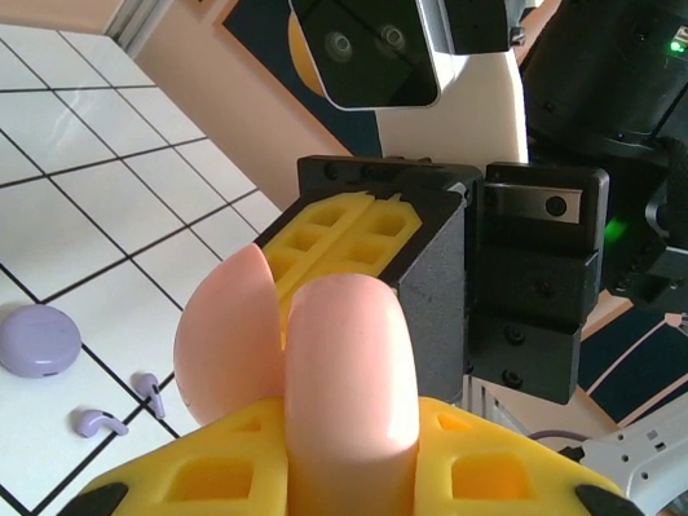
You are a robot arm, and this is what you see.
depth from camera for the lid at pixel (x=226, y=335)
[m] A rough figure will do.
0.09
The lavender case at pixel (x=35, y=342) — depth? [m] A rough figure will do.
0.31
How far would I have to move to get from the lid at pixel (x=226, y=335) to the lavender case at pixel (x=35, y=342) in a straight line? [m] A rough figure will do.
0.28
How far does the spot at (x=119, y=182) lie from the point of view of this shot? [m] A rough figure will do.
0.50
Is the spot at (x=171, y=406) set back farther from the camera than the spot at (x=511, y=221)? Answer yes or no.
yes
How far from the spot at (x=664, y=16) is the spot at (x=161, y=408)? [m] A rough figure will do.
0.36
Would the spot at (x=464, y=150) be more than 0.1 m from the camera in this shot? Answer yes or no.
yes
